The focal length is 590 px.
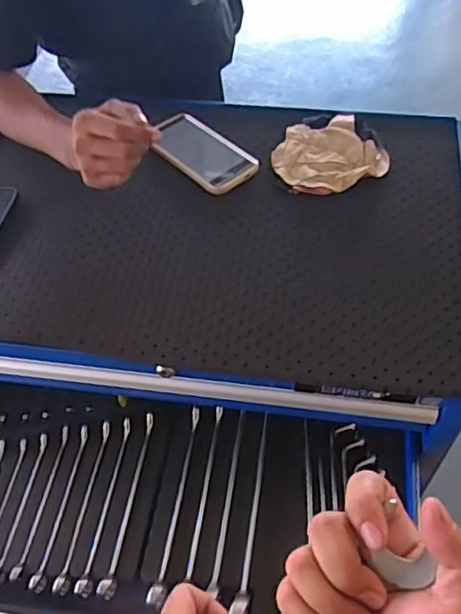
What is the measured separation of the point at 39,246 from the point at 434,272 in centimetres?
47.6

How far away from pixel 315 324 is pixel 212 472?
0.224 meters

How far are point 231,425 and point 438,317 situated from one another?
0.936ft

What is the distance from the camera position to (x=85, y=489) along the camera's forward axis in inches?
28.08

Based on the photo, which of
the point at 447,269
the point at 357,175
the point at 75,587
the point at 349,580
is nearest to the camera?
the point at 349,580

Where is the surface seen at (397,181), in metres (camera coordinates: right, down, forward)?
(0.222, -0.167, 0.802)

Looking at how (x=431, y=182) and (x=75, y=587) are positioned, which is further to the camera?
(x=431, y=182)

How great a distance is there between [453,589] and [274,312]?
0.417 m

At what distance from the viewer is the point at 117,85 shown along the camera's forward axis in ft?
3.660

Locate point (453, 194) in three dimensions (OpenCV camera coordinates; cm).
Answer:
(29.1, -14.6, 78.6)

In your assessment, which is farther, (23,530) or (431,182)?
(431,182)

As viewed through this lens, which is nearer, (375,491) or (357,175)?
(375,491)

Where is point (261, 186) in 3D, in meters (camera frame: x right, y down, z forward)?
(0.041, -0.161, 0.809)

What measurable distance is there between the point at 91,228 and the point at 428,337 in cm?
42.5

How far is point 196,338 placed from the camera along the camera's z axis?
65.4 centimetres

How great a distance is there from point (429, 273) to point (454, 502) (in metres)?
1.822

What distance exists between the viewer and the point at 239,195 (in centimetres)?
80.1

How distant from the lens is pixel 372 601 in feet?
0.976

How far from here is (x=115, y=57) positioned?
108.1cm

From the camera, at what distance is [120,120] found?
0.684 m

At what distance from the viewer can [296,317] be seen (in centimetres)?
66.6

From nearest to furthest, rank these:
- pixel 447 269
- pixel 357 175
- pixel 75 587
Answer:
pixel 75 587 → pixel 447 269 → pixel 357 175

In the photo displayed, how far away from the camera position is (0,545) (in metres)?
0.676
